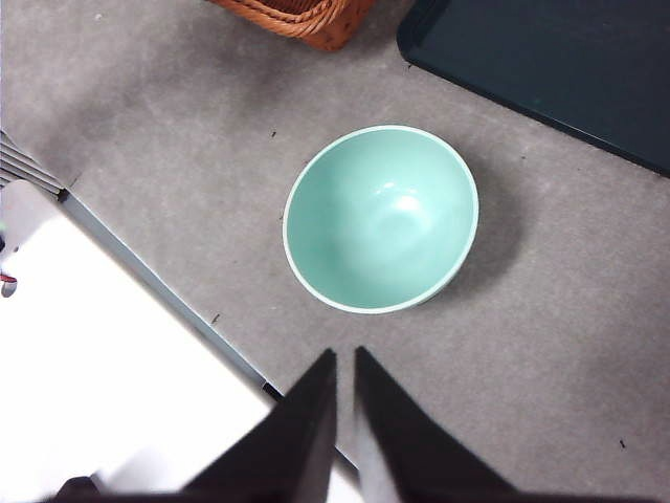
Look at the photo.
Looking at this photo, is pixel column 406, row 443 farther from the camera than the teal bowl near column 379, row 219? no
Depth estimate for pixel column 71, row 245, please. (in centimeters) Roughly 42.9 centimeters from the viewpoint.
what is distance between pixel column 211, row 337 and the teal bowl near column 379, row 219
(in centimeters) Looks like 15.5 centimeters.
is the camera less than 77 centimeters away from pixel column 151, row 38 yes
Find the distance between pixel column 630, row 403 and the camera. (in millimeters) Somewhere near 258 millimeters.
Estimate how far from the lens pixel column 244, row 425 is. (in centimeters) Depth: 32.5 centimeters.
